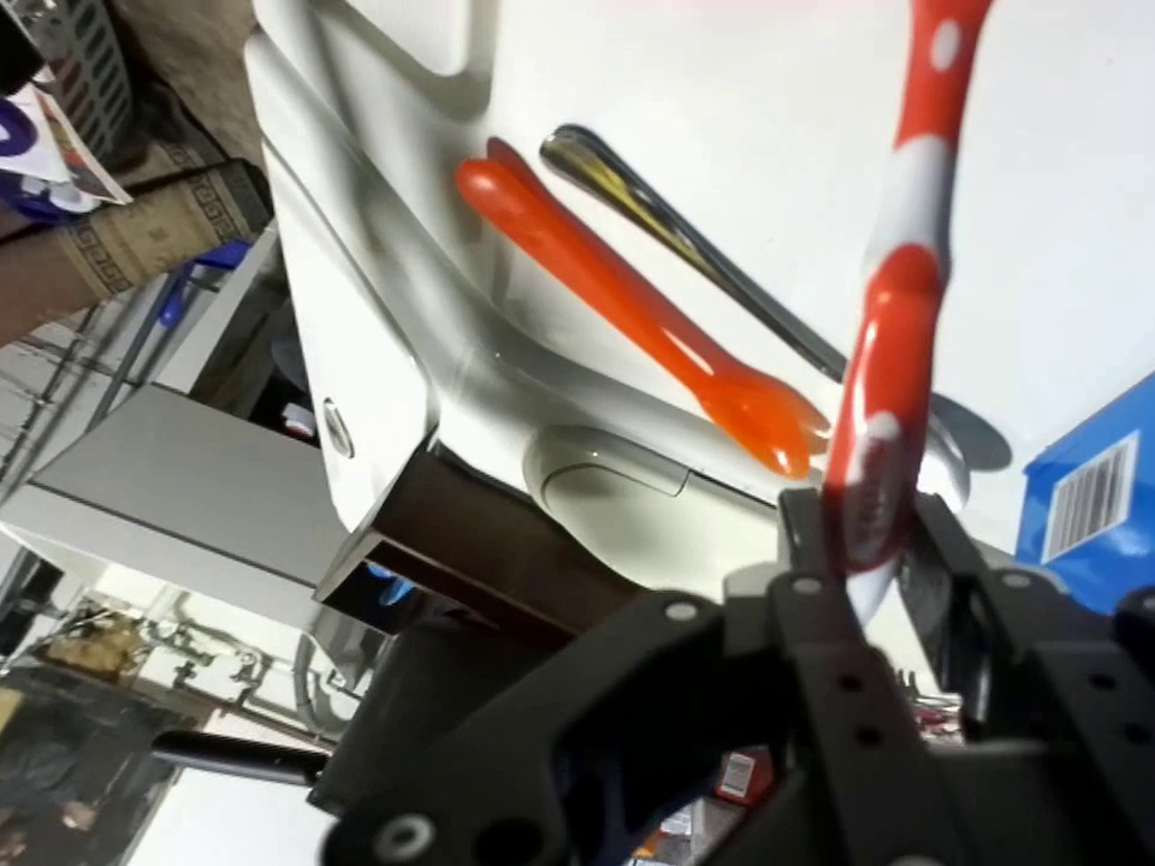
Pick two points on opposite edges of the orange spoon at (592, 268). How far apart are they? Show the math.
Physical size ~ 15.6 cm
Endpoints: (467, 161), (810, 454)
Apparent size = sqrt((810 - 467)**2 + (454 - 161)**2) = 451 px
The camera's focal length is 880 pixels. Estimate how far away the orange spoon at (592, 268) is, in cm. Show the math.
Depth = focal length * physical size / apparent size = 880 * 15.6 / 451 = 30.4 cm
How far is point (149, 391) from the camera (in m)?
1.80
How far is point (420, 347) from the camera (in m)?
0.41
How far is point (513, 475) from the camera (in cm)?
46.4
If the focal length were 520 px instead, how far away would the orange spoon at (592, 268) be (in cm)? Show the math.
Depth = focal length * physical size / apparent size = 520 * 15.6 / 451 = 18.0 cm
